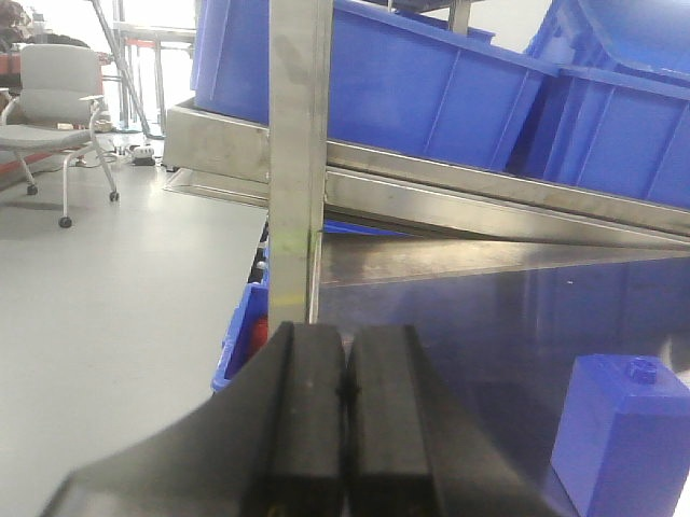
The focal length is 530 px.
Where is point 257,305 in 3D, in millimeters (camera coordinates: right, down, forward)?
(-146, 143, 1080)

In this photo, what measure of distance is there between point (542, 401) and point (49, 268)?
2047 millimetres

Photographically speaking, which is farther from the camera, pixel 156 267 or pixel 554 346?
pixel 156 267

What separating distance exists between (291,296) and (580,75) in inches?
17.35

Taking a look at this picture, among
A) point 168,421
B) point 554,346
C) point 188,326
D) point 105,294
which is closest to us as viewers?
point 554,346

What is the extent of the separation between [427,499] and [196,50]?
670 mm

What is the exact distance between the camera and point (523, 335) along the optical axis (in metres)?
0.430

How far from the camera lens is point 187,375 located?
1442 millimetres

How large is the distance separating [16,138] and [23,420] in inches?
61.46

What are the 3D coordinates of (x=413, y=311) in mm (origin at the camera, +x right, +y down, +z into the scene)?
(71, 65, 453)

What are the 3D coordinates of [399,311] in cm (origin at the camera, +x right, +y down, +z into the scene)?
(5.8, 6.5, 45.0)

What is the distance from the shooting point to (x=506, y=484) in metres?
0.068

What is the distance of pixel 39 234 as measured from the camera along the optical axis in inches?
92.01

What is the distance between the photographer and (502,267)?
1.850 ft

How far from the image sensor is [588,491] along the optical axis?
261 millimetres

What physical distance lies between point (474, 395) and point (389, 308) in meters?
0.121

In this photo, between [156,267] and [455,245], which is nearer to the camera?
[455,245]

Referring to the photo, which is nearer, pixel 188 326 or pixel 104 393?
pixel 104 393

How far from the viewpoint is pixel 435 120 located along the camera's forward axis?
71.1 cm

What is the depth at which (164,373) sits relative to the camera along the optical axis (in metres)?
1.448

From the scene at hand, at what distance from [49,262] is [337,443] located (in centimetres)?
226.5

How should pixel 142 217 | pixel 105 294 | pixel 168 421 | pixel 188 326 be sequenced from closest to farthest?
pixel 168 421 → pixel 188 326 → pixel 105 294 → pixel 142 217

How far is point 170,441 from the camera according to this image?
0.239 ft
